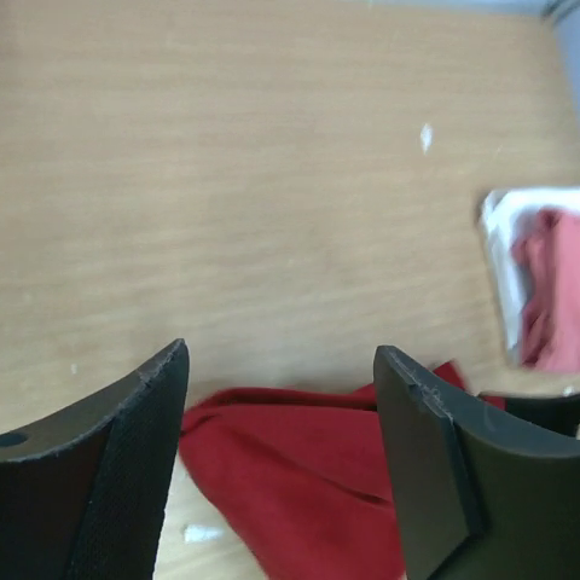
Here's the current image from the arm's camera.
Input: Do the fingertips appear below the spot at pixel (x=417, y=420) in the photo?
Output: no
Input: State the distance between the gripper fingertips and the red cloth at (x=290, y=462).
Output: 29 centimeters
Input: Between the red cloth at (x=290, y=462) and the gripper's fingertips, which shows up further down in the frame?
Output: the red cloth at (x=290, y=462)
